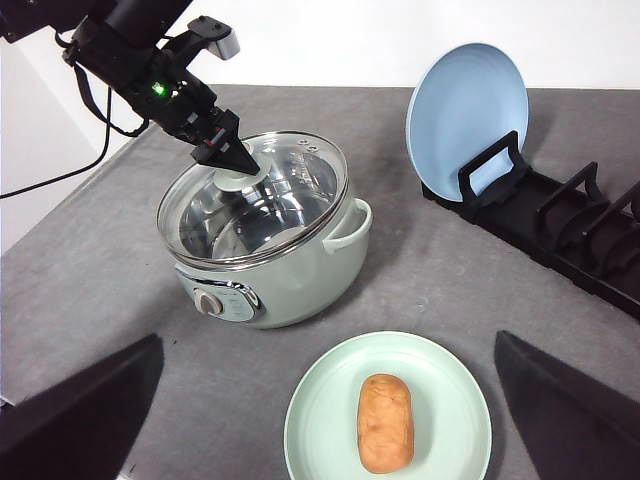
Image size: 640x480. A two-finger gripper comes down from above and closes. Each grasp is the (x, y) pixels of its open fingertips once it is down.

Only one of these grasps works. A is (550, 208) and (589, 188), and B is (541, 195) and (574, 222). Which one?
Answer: B

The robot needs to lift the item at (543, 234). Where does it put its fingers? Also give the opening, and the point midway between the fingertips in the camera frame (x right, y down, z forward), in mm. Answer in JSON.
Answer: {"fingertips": [[545, 192], [584, 213]], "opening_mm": 52, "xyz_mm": [281, -43, 541]}

